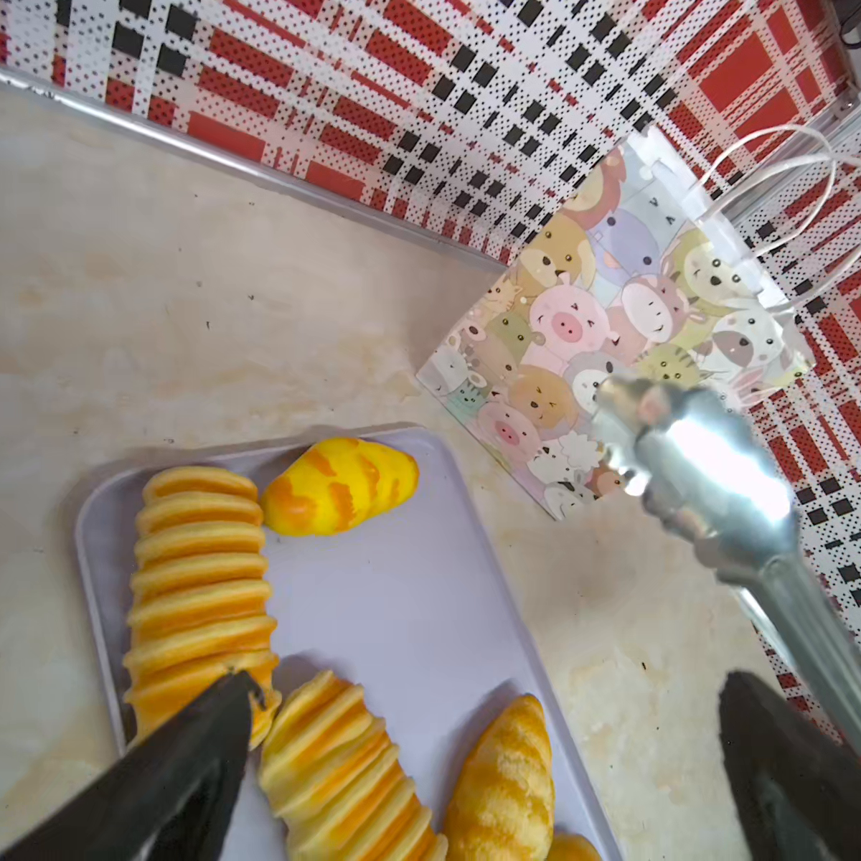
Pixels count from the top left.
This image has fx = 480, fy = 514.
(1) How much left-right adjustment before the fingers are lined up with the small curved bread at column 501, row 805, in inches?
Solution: Estimate: 0.5 inches right.
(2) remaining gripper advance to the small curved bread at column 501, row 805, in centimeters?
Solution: It's 10.2 centimeters.
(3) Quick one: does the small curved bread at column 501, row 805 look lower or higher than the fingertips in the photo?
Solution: In the photo, the small curved bread at column 501, row 805 appears lower than the fingertips.
